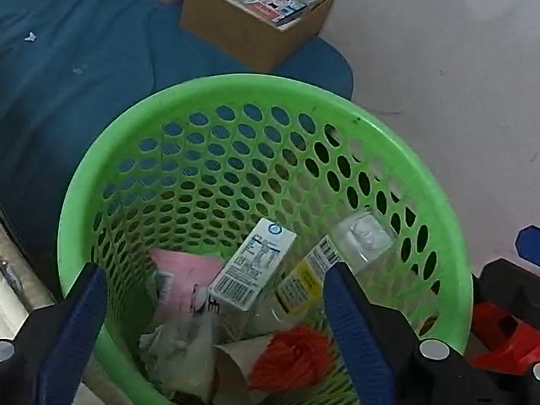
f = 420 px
The small carton measures 0.04 m across.
Of the green perforated basket and the blue mattress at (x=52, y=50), nearest the camera position is the green perforated basket.
Along the camera's viewing axis, the pink wrapper is 0.38 m out.
